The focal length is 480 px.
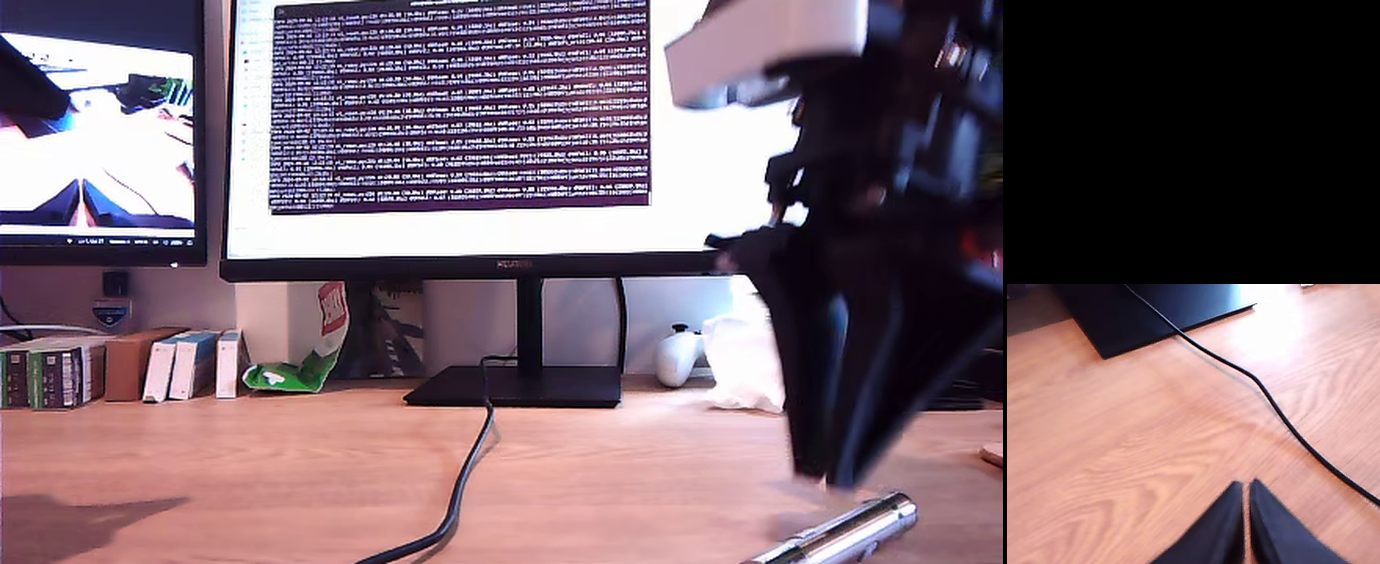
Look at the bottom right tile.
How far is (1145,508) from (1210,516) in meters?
0.248

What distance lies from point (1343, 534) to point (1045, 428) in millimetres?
248

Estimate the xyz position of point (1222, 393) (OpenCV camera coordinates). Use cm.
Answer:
(2.6, -2.7, 43.1)

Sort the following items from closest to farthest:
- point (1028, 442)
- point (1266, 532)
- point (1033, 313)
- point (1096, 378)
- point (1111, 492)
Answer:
point (1266, 532) < point (1111, 492) < point (1028, 442) < point (1096, 378) < point (1033, 313)

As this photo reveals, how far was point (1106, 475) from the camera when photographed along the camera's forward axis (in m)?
0.373

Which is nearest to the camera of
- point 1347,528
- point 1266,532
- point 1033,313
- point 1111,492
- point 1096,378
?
point 1266,532

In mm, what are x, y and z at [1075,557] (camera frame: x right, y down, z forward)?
(-76, 86, 327)

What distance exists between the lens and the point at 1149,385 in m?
0.442

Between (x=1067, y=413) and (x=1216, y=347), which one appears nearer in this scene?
(x=1067, y=413)

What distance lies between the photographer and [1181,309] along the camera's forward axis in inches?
20.32

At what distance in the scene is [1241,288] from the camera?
0.543 metres

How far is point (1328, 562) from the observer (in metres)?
0.087

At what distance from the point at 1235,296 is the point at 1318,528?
0.971ft

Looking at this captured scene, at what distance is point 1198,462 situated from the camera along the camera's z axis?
0.378 m

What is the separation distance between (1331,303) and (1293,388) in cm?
15.4

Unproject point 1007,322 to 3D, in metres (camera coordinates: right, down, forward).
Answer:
(-0.192, -0.106, 0.518)

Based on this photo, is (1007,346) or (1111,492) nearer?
(1111,492)

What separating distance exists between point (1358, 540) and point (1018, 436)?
10.75 inches

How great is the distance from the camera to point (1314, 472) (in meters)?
0.366

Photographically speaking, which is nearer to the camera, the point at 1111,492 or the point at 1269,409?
the point at 1111,492

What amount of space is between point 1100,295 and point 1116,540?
12.04 inches

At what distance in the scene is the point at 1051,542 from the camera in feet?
1.103

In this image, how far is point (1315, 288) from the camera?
551 mm
